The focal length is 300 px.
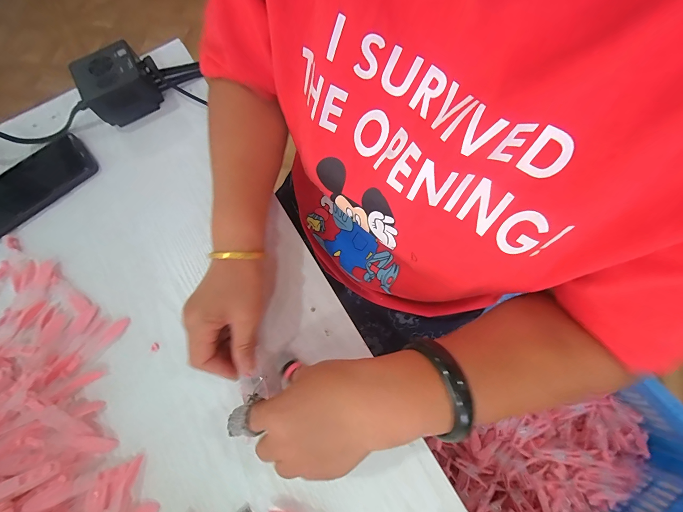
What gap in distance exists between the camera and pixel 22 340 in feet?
1.03

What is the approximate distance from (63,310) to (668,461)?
1055 millimetres

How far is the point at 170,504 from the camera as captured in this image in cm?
27.0

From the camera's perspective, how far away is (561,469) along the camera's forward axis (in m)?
0.63

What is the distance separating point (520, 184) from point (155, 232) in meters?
0.37

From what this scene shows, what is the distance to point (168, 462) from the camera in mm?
280

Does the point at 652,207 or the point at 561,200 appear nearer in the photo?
the point at 652,207

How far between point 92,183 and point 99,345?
8.18 inches

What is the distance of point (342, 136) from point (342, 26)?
0.07m

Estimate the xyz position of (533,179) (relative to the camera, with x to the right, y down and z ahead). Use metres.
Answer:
(0.111, -0.044, 0.172)

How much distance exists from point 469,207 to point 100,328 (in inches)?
14.85

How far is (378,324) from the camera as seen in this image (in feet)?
1.52

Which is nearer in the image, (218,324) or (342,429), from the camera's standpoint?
(342,429)

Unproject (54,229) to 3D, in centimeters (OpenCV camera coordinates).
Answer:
(-34.7, -3.2, 36.0)

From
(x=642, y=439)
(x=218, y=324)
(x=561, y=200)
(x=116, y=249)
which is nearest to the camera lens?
(x=561, y=200)

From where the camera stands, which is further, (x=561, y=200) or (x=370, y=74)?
(x=370, y=74)

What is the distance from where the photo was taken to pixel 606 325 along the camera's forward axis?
0.665 ft

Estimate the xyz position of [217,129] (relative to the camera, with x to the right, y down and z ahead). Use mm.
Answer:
(-121, -124, 291)

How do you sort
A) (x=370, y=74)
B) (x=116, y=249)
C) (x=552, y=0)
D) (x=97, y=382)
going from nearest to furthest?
(x=552, y=0), (x=370, y=74), (x=97, y=382), (x=116, y=249)

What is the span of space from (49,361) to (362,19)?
1.365 feet

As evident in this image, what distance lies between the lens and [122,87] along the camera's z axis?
36.1cm

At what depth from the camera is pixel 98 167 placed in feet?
1.26

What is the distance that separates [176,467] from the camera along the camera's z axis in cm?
27.8
